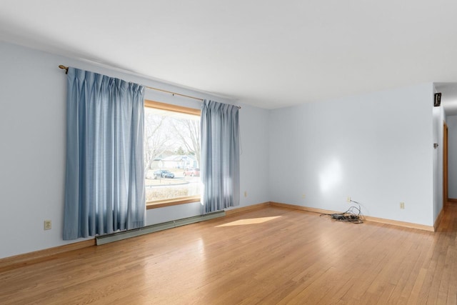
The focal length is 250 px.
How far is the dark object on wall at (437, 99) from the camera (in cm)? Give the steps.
Edges: (437, 92), (437, 106)
Actual span ~ 24.3 cm
Span in pixels = 106 - 92 = 14 px
Depth = focal length * actual span / span in pixels = 250 * 24.3 / 14 = 433.9 cm
